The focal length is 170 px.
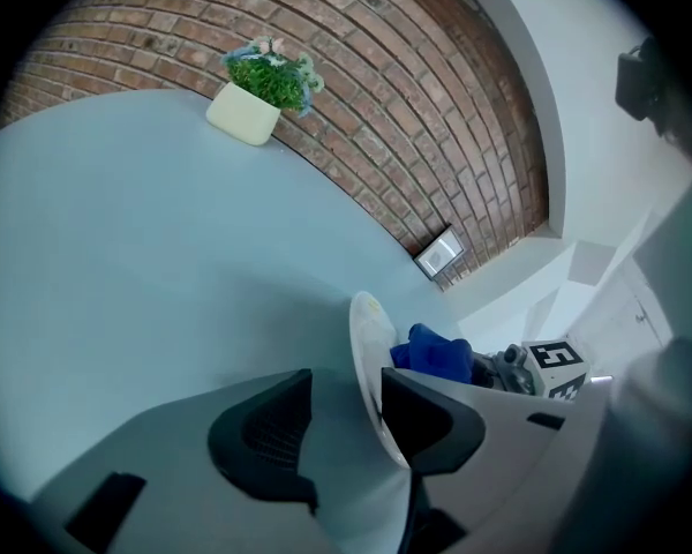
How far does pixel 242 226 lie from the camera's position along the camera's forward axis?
147 mm

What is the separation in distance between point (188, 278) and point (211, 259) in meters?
0.024

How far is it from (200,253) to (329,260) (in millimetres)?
145

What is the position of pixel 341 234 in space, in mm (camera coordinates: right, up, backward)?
(-7, 73, -296)

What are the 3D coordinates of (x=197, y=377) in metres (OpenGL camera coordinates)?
(-0.075, -0.051, -0.064)

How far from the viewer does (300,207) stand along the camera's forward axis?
0.811ft

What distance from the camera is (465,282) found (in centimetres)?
79.8

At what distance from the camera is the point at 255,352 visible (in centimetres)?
9.6

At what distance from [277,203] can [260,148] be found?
0.176 m

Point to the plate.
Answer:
(369, 345)

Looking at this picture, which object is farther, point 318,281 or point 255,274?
point 318,281

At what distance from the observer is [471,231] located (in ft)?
2.027

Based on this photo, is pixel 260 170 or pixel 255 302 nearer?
pixel 255 302

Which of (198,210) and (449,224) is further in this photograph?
(449,224)

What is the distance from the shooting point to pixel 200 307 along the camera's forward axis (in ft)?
0.283

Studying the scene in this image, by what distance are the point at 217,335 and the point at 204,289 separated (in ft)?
0.107

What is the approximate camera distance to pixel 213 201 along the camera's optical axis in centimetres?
13.5

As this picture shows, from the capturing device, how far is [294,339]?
122mm

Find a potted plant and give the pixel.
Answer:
[262, 91]
